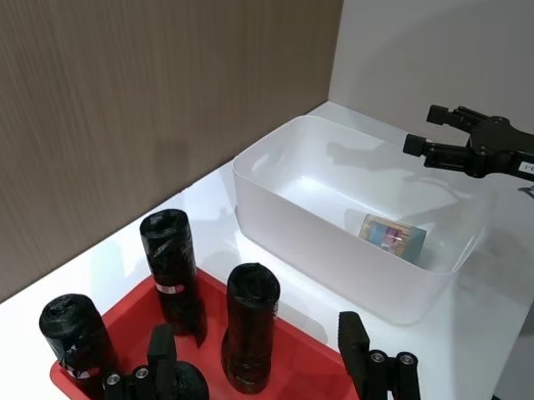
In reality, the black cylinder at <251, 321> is 3.9 cm wide.
